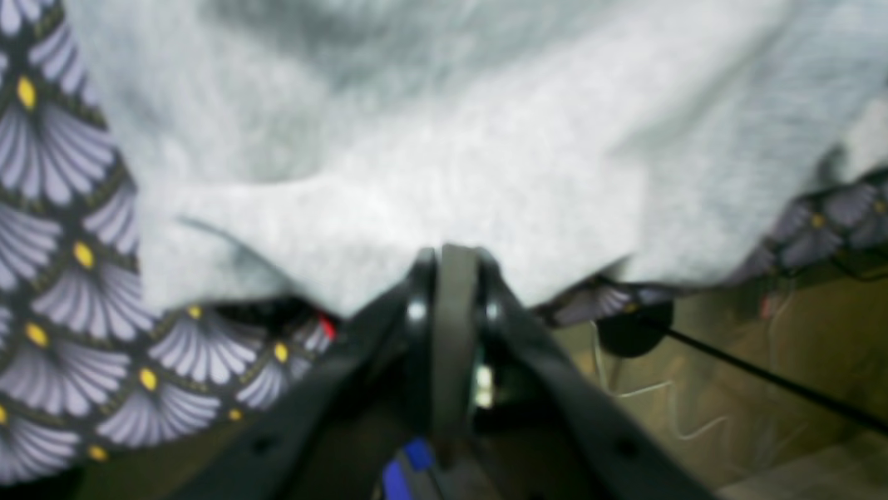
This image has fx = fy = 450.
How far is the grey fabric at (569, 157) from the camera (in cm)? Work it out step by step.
Physical span ≈ 19.8 cm
Edges: (125, 157), (822, 157)
Apparent span = 822 − 125 = 697 px
Distance = focal length × physical span / apparent span = 450 × 19.8 / 697 = 12.8 cm
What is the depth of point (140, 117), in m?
0.11
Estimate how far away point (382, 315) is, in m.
0.09
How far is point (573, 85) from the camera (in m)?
0.12
